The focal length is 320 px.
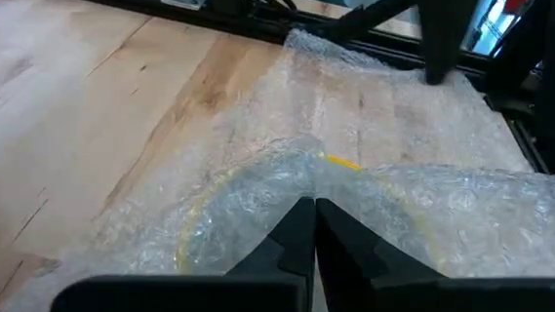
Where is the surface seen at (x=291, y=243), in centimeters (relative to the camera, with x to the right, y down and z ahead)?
(0.3, 2.0, 7.2)

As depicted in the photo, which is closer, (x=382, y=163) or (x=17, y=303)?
(x=17, y=303)

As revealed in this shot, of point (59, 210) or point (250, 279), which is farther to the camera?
point (59, 210)

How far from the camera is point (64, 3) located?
394 mm

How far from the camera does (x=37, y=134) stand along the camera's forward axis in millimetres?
247

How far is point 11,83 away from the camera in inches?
11.12

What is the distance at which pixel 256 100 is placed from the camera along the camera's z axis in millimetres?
320

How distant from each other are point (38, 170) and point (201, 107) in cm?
13.4

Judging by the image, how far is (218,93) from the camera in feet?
1.043

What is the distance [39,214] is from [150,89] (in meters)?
0.147

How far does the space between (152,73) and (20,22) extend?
0.542ft

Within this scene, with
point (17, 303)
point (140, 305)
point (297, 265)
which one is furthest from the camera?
point (17, 303)

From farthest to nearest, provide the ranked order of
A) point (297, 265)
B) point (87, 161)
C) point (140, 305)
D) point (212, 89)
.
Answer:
1. point (212, 89)
2. point (87, 161)
3. point (297, 265)
4. point (140, 305)

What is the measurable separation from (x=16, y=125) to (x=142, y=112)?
0.300 feet

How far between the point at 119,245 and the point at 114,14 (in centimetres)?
32.0

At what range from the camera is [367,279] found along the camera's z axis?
0.187ft

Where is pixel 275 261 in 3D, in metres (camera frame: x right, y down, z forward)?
(0.000, 0.021, 0.063)

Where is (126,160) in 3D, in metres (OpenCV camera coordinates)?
(-0.115, 0.003, 0.243)

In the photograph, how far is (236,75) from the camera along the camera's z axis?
34.5cm

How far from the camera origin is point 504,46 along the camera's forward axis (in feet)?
1.266

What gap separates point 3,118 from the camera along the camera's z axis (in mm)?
252

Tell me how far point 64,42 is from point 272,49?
0.226m

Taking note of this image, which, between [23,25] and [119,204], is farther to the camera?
[23,25]
